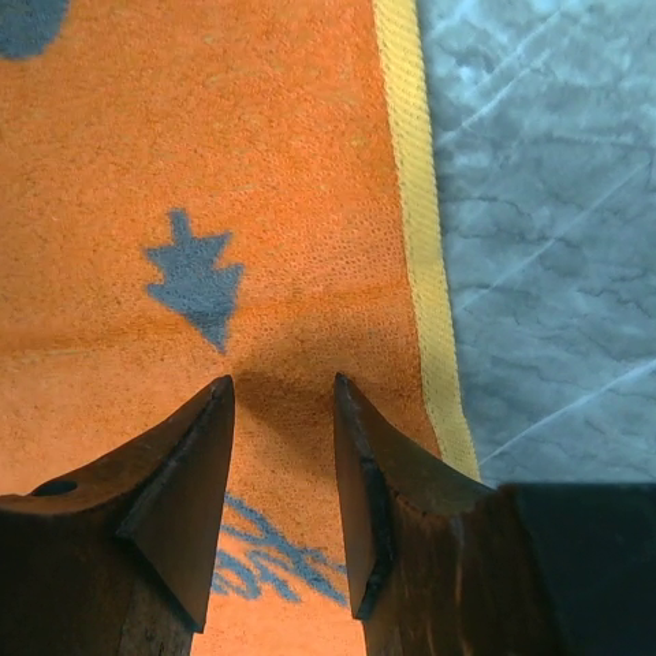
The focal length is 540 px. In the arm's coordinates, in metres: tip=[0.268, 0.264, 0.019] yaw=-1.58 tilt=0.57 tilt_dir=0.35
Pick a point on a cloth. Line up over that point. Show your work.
Cloth: pixel (120, 204)
Spot straight below the gripper: (284, 386)
Error right in the picture: about -0.044 m
Error up in the picture: about 0.050 m
Picture right, in the arm's axes = (cos(yaw), sin(yaw)) = (cos(-1.58), sin(-1.58)) = (-0.009, -1.000)
Picture up, in the arm's axes = (-sin(yaw), cos(yaw)) = (1.000, -0.009)
Move = error right * picture right + error up * picture up = -0.044 * (-0.009, -1.000) + 0.050 * (1.000, -0.009) = (0.050, 0.044) m
Goal = tip + move = (0.268, 0.264) + (0.050, 0.044) = (0.318, 0.308) m
Distance to move = sqrt(0.050^2 + 0.044^2) = 0.067 m
Lined up before moving (within 0.02 m)? 0.067 >= 0.02, so no
